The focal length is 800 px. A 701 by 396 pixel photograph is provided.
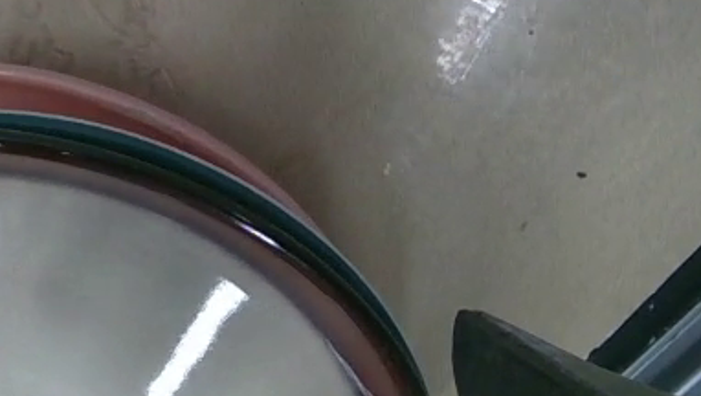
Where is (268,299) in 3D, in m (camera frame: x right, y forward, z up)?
(-0.018, 0.172, -0.021)

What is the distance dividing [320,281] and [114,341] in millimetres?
52

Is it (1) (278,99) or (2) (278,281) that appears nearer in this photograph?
(2) (278,281)

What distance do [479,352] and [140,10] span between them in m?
0.117

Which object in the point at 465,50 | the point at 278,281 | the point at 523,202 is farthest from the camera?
the point at 523,202

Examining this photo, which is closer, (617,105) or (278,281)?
(278,281)

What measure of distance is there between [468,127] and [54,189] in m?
0.110

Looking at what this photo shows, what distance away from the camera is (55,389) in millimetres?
186

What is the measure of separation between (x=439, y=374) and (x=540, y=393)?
0.147 meters

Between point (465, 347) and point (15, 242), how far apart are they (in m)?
0.093

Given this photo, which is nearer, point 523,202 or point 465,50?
point 465,50

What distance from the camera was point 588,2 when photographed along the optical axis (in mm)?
201

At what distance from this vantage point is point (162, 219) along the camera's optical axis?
0.524 ft

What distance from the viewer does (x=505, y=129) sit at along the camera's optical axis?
21.6 cm

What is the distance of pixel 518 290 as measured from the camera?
24.3 cm

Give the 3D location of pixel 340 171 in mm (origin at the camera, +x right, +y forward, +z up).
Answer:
(-4, 219, 8)

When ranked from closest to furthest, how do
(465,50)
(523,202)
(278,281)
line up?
(278,281)
(465,50)
(523,202)

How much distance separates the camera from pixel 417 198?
22.5cm

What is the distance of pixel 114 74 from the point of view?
0.661 ft

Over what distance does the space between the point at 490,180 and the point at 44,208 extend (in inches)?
4.73

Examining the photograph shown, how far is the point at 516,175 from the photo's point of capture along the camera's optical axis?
0.734 feet

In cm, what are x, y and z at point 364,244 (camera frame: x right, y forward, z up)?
(0.3, 23.2, -1.3)

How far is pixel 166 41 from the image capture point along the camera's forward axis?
19.8 cm
